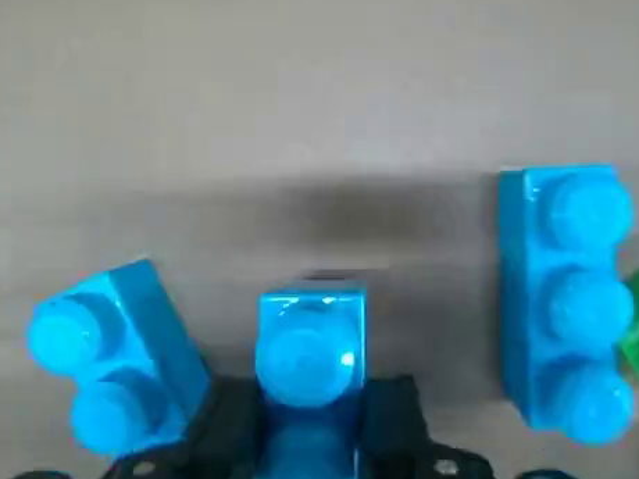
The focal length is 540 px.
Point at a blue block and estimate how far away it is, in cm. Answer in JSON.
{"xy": [564, 215], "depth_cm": 17.1}
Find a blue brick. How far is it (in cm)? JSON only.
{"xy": [311, 331], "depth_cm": 13.0}
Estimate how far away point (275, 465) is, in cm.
12.7
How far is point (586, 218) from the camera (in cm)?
17.0
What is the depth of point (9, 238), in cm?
23.6
